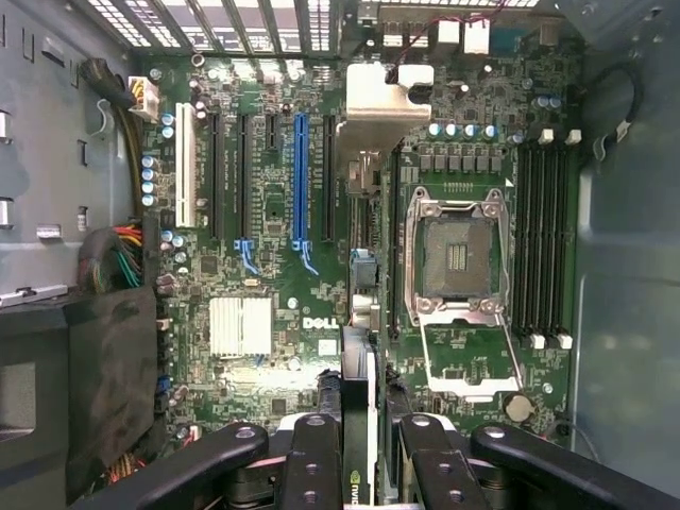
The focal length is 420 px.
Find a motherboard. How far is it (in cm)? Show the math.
Pixel: (465, 222)
Opposite edges: (162, 234), (574, 234)
Size in pixels = 574 - 162 = 412 px
Physical size ≈ 30.3 cm
Depth = focal length · physical size / size in pixels = 420 · 30.3 / 412 = 30.9 cm
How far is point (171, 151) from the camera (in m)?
0.298
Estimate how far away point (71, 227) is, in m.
0.234
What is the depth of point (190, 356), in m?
0.310
